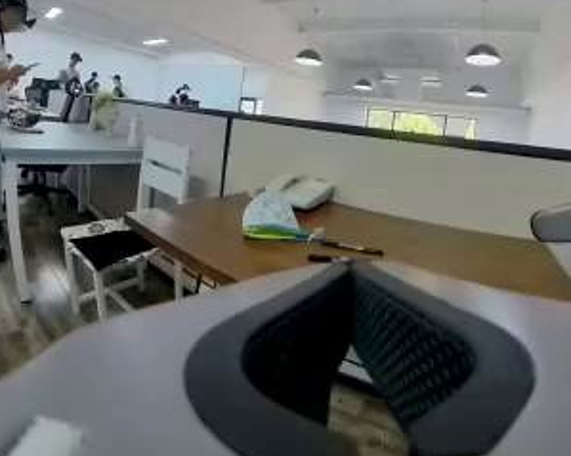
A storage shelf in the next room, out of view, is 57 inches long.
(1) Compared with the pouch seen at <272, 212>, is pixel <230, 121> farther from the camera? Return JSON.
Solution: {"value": true}
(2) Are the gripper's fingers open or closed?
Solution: Partly open, with tips together
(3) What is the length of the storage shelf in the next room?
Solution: The storage shelf is 57 inches long.
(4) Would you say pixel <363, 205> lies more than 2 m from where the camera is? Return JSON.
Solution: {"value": false}
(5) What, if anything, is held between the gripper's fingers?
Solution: Nothing
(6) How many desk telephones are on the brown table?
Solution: One
